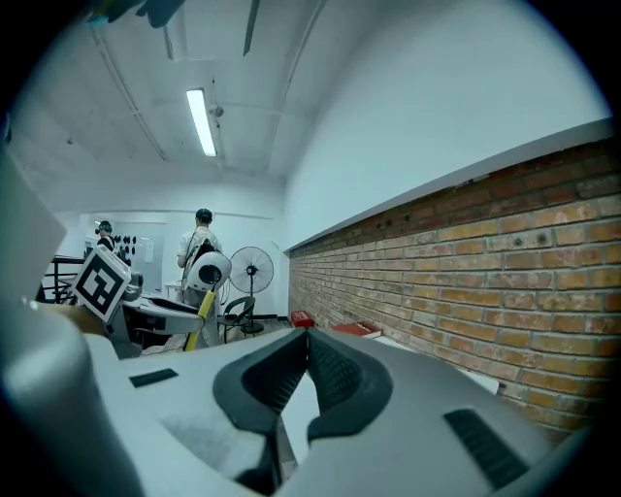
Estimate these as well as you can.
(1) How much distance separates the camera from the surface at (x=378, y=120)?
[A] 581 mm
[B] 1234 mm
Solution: A
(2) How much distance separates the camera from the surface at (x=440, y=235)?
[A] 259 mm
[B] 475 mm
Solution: B
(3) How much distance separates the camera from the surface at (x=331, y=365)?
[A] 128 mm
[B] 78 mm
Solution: B
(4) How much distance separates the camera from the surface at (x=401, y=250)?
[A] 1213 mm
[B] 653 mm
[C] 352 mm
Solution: B
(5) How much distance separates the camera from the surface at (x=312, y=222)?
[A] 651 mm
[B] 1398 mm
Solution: B
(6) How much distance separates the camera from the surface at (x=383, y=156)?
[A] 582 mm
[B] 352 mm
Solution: A
